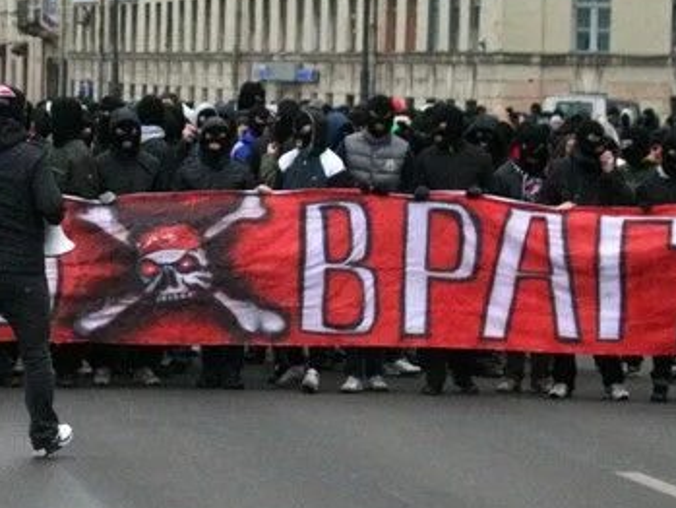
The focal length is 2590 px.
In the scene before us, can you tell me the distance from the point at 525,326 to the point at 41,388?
17.8 ft

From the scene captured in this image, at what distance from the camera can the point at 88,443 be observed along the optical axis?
47.9ft

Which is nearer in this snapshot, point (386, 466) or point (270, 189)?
point (386, 466)

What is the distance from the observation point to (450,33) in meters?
68.3

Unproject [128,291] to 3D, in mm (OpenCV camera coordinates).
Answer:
(-1465, 265, 18142)

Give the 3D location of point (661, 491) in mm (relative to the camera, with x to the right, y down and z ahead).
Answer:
(1616, 1186, 13109)

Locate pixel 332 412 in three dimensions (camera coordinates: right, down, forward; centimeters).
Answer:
(-4, 102, 1673)

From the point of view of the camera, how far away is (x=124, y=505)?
479 inches

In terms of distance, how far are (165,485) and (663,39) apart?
175 feet

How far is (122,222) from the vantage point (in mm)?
18226

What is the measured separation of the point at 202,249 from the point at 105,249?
691mm

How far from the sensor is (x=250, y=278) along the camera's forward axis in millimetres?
18295

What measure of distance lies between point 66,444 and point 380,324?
169 inches

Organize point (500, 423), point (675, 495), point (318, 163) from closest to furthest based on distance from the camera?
point (675, 495), point (500, 423), point (318, 163)

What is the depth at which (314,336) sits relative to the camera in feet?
60.1

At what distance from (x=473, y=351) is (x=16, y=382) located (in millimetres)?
3255

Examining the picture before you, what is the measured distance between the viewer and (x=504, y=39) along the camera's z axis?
6548 centimetres

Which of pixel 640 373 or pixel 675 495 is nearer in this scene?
pixel 675 495

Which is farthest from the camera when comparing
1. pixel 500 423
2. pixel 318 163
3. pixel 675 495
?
pixel 318 163

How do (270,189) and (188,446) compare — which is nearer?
(188,446)

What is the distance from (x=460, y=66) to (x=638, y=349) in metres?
49.2

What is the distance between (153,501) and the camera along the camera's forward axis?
12.3 meters

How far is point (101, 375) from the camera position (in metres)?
18.3
